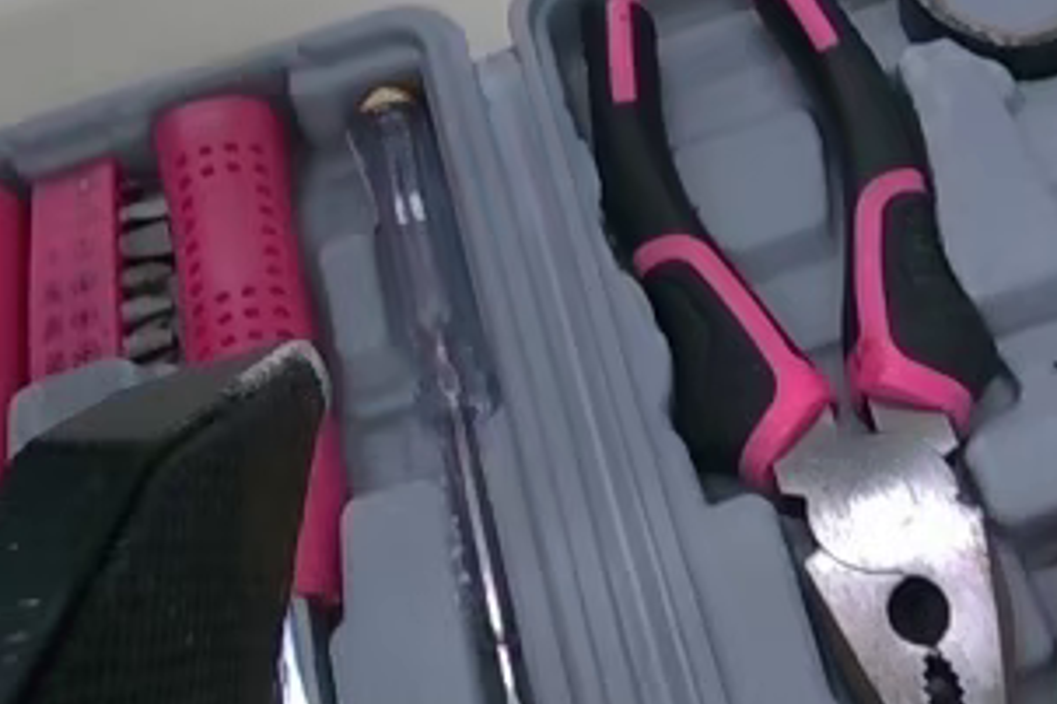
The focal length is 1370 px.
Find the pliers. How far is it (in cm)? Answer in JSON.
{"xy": [894, 555], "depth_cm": 18.9}
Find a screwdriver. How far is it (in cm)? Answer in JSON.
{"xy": [421, 257], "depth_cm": 23.5}
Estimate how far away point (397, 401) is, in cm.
22.4
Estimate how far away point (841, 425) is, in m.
0.208
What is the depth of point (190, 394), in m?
0.084
